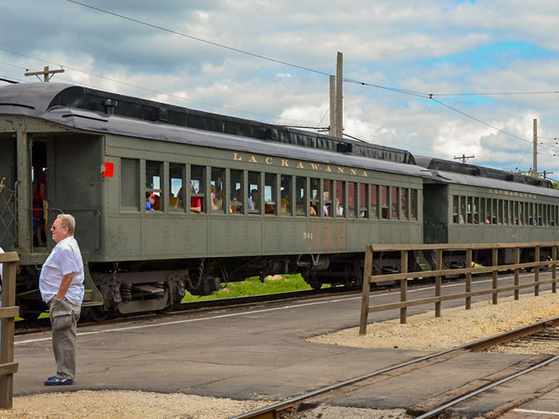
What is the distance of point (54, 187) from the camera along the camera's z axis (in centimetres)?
1537

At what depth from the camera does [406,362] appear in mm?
10906

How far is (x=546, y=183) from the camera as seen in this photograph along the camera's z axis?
41.5 metres

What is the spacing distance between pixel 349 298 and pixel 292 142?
378 centimetres

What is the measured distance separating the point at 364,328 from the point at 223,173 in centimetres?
536

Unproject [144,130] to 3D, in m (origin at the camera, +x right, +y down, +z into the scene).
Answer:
(-2.26, -1.33, 15.86)

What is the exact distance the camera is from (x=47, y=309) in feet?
49.4

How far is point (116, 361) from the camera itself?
10921 millimetres

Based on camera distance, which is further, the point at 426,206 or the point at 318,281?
the point at 426,206

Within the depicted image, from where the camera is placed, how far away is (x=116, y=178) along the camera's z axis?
15256mm

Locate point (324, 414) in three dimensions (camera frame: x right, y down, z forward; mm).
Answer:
(381, 1724, 7906)

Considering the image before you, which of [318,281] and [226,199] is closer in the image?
[226,199]

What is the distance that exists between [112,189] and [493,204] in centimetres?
2089

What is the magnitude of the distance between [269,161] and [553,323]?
6.70 metres

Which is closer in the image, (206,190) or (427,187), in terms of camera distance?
(206,190)

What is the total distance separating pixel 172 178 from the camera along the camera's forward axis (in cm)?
1663

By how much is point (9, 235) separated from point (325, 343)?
5.59 metres

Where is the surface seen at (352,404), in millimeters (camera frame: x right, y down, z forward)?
(646, 1726, 8324)

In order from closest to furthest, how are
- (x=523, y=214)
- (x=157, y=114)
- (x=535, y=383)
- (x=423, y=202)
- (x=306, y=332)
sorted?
(x=535, y=383), (x=306, y=332), (x=157, y=114), (x=423, y=202), (x=523, y=214)

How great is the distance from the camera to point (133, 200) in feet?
51.6

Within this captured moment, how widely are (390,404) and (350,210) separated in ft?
49.1

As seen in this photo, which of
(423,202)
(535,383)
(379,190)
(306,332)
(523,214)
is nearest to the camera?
(535,383)

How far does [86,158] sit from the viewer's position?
1508 cm
